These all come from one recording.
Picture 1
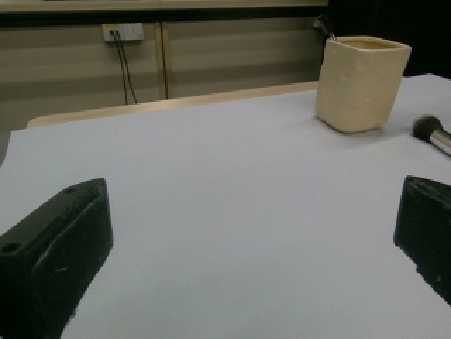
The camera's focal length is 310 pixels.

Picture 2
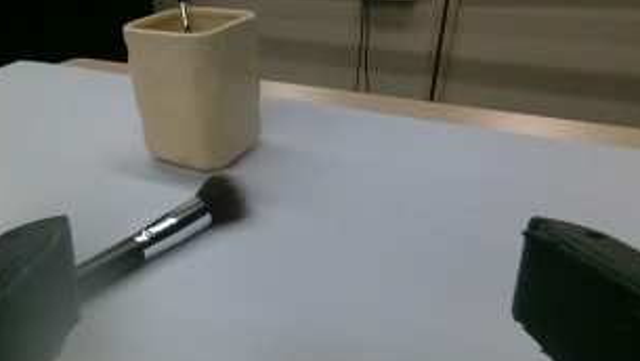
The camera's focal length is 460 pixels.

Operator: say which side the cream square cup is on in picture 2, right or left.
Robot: left
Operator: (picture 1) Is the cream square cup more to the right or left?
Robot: right
